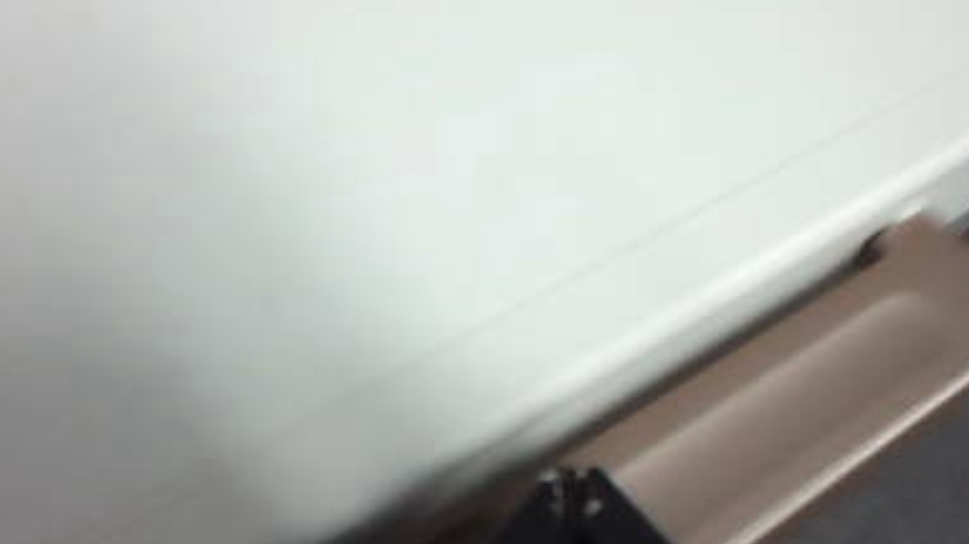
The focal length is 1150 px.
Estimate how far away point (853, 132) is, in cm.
17.9
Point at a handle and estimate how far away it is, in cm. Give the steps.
Pixel: (833, 388)
Endpoints: (771, 329), (866, 460)
Size in the image = sqrt((866 - 771)**2 + (460 - 329)**2) = 162 px
Physical size ~ 2.3 cm
Distance = focal length * physical size / size in the image = 1150 * 2.3 / 162 = 16.3 cm
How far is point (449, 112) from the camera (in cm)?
16.7
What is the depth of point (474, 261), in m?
0.153
